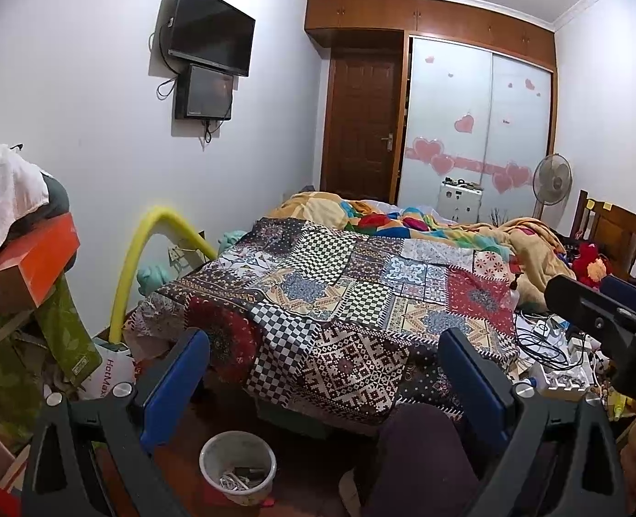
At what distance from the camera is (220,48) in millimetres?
1164

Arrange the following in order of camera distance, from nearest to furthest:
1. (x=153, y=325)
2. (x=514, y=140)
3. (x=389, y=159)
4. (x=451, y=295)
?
(x=153, y=325)
(x=451, y=295)
(x=514, y=140)
(x=389, y=159)

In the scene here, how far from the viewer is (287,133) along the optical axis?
243.5cm

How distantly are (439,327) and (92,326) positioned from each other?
1.318m

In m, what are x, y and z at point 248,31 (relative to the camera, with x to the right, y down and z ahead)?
(-0.450, -1.416, 1.306)

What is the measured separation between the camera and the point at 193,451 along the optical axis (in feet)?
2.204

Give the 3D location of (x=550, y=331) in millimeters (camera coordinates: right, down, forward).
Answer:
(784, 255, 689)

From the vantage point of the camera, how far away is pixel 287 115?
2.338 metres

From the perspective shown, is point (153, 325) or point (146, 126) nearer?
point (153, 325)

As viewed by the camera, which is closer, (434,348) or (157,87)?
(434,348)

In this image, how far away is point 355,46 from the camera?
2.495 m

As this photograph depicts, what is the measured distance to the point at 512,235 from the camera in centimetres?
96.3

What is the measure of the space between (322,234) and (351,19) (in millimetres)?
2413

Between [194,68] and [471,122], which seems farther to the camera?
[471,122]

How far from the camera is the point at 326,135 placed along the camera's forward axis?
3.092 metres

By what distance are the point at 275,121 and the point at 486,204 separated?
6.701 feet

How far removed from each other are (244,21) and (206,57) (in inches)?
18.21

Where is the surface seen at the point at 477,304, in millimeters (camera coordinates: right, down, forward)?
(458, 134, 711)

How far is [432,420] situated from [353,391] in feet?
0.651

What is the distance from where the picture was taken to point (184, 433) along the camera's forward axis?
2.387 ft

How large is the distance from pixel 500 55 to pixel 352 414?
9.782 feet

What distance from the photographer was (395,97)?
2.658 meters

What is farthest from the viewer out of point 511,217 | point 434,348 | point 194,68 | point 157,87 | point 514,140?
point 511,217
